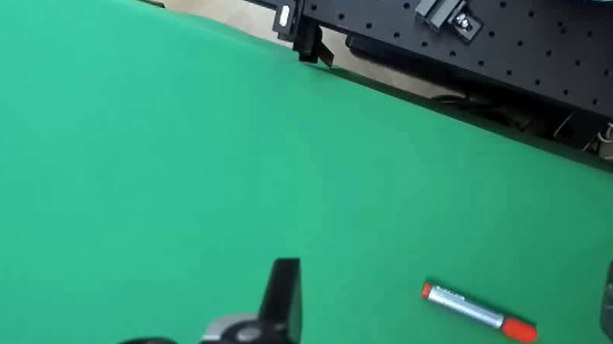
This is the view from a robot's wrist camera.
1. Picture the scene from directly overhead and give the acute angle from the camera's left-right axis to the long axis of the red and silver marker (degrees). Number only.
21
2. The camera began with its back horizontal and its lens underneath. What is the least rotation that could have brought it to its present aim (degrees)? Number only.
12
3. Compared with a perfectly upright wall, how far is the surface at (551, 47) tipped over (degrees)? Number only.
88
